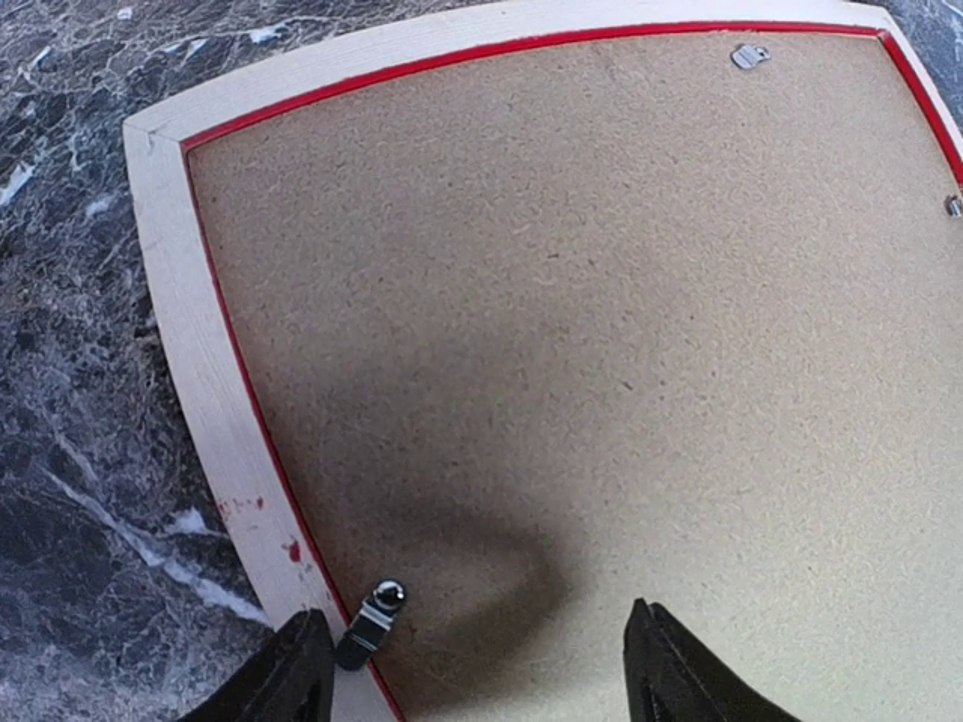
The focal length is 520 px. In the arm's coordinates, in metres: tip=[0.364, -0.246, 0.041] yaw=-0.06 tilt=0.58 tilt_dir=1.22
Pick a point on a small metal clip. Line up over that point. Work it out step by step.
Small metal clip: pixel (369, 627)
Where the gripper would land: (467, 611)
Gap right in the picture ≈ -0.022 m
Gap up in the picture ≈ 0.000 m
Picture right, in the arm's axes = (cos(yaw), sin(yaw)) = (cos(-0.06), sin(-0.06)) = (0.998, -0.060)
Picture up, in the arm's axes = (-sin(yaw), cos(yaw)) = (0.060, 0.998)
Move = gap right · picture right + gap up · picture up = -0.022 · (0.998, -0.060) + 0.000 · (0.060, 0.998) = (-0.022, 0.001) m
Target = tip + move = (0.364, -0.246) + (-0.022, 0.001) = (0.342, -0.245) m
Distance to move = √((-0.022)² + 0.001²) = 0.022 m
Lined up to begin with (within 0.02 m)? 0.022 ≥ 0.02, so no
